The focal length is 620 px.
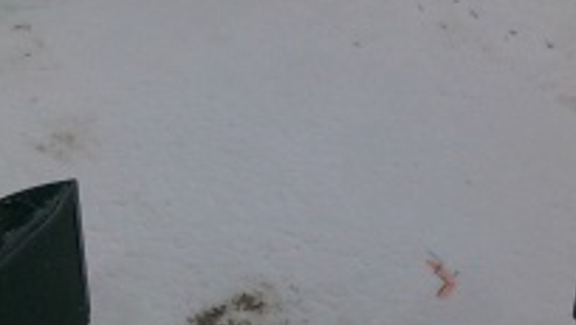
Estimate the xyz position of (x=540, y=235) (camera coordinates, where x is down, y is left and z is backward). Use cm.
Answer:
(2.0, -7.0, -17.0)

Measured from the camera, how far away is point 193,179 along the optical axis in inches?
6.61

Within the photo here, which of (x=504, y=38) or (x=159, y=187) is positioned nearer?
(x=159, y=187)

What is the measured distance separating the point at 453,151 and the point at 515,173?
1.9 centimetres

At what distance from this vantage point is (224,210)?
16.2 centimetres

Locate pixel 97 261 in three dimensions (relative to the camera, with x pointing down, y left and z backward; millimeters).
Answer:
(24, 46, -147)

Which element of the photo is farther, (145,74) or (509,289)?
(145,74)

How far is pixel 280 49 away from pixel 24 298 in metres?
0.148

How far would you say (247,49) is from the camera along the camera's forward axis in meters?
0.208

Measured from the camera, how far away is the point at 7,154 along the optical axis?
0.543ft

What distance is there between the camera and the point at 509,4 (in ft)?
0.815

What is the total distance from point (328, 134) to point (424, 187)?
0.107ft

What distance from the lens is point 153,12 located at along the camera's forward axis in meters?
0.215

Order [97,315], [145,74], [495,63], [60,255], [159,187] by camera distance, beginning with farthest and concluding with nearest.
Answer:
[495,63] → [145,74] → [159,187] → [97,315] → [60,255]

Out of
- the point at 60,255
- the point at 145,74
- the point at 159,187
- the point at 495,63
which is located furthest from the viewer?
the point at 495,63

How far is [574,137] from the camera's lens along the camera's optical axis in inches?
7.86

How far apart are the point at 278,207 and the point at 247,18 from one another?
0.085 m

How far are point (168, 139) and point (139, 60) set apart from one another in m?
0.036

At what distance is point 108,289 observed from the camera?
0.466ft

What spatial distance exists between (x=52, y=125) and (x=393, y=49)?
117 millimetres

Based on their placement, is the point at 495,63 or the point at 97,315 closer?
the point at 97,315

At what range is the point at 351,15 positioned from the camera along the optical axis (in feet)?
0.753

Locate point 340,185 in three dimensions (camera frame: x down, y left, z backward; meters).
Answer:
(0.006, -0.015, -0.173)
